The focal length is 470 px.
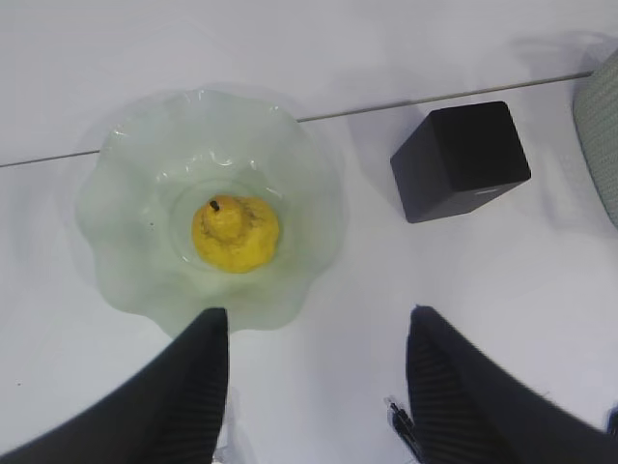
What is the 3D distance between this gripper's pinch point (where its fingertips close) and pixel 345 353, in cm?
33.0

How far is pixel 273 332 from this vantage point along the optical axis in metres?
0.431

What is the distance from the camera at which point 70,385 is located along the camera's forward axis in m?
0.393

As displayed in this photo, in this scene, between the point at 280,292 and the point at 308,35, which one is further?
the point at 308,35

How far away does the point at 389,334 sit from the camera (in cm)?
44.7

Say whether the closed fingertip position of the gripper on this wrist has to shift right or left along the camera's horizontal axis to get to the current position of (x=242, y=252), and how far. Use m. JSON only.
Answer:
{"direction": "left", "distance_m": 0.056}

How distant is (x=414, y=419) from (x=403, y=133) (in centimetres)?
42.4

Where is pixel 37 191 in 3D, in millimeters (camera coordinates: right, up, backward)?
(-244, 22, -430)

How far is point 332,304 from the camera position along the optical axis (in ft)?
1.463

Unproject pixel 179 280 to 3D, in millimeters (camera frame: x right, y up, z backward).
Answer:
(-115, -57, -423)

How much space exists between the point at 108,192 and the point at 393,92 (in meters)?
0.309

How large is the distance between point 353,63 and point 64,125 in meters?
0.300

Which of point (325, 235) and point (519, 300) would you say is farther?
point (519, 300)

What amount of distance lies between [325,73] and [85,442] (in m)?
0.487

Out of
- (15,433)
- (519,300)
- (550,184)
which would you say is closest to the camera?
(15,433)

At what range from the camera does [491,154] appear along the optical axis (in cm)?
39.9

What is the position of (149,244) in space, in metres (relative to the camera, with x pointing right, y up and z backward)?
(-0.143, -0.025, -0.426)

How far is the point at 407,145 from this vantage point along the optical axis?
1.471ft

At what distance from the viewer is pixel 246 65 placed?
0.500m

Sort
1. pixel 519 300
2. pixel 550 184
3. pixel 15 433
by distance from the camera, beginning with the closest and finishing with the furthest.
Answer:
pixel 15 433, pixel 519 300, pixel 550 184

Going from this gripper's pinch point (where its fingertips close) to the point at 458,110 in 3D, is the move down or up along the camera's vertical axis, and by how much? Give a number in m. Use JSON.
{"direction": "up", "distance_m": 0.121}

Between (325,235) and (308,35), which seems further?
(308,35)

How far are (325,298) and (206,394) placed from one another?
1.160 ft

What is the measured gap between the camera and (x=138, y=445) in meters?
0.065

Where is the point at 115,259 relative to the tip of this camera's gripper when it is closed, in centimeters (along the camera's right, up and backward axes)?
(-15.8, -0.3, -26.5)

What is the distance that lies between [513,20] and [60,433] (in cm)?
63.6

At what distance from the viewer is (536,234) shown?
0.501m
